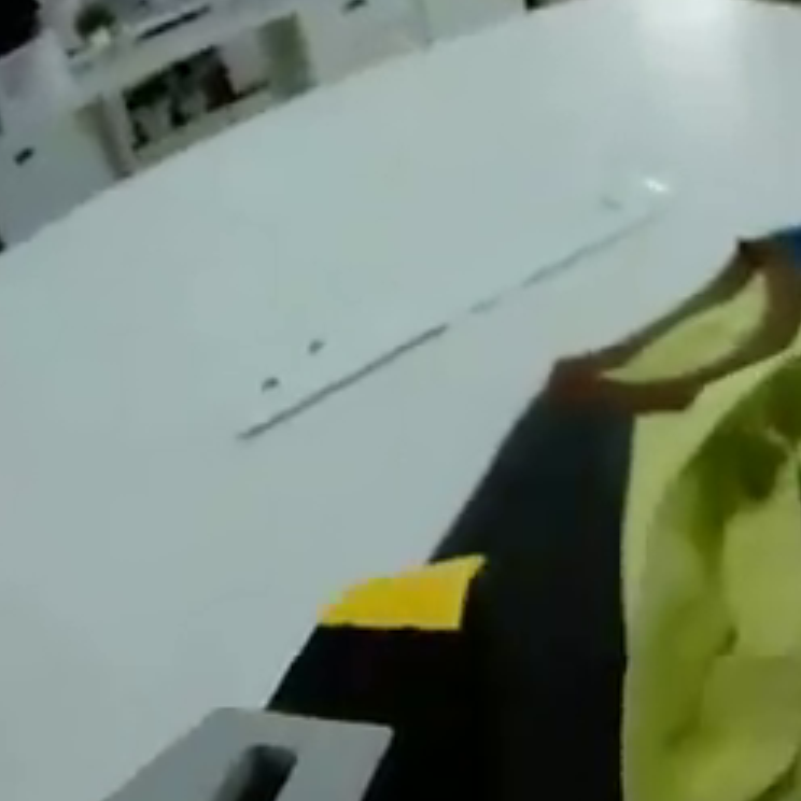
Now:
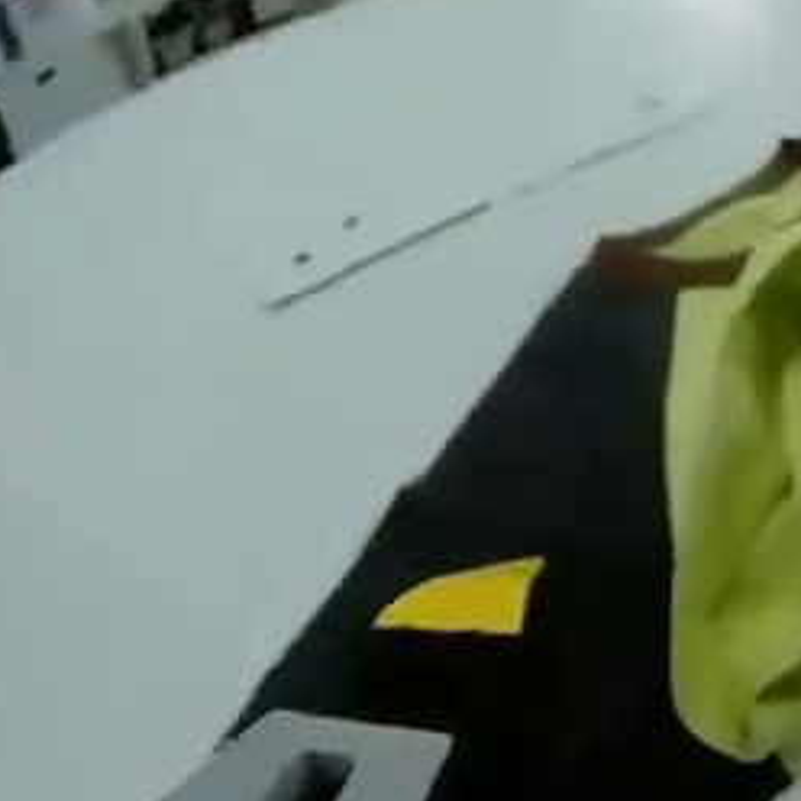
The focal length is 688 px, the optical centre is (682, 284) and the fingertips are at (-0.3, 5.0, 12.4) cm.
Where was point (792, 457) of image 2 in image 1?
[735, 609]
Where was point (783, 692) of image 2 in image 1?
out of view
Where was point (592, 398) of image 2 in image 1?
[551, 526]
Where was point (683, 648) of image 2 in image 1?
[636, 783]
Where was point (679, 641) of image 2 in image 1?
[632, 775]
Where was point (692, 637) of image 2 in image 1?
[645, 773]
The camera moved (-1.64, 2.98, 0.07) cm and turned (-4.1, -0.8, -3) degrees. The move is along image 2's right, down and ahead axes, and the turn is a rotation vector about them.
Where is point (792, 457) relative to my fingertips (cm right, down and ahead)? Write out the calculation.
Same point in image 1: (735, 609)
Lens distortion: too large to triangulate
Estimated depth ~ 17.7 cm
Right of the camera ~ 2.9 cm
Down from the camera ~ 4.6 cm
From the fingertips = (right, down, depth) - fingertips = (2.9, 4.6, 17.7) - (-0.3, 5.0, 12.4) = (3.2, -0.4, 5.3) cm
Between the fingers? no
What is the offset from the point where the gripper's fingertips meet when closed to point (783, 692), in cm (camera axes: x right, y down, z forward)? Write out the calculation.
Same point in image 1: out of view, so can't triangulate
Estimated depth ~ 15.0 cm
Right of the camera ~ 2.5 cm
Down from the camera ~ 10.3 cm
From the fingertips = (right, down, depth) - fingertips = (2.5, 10.3, 15.0) - (-0.3, 5.0, 12.4) = (2.8, 5.3, 2.6) cm
Between the fingers? no
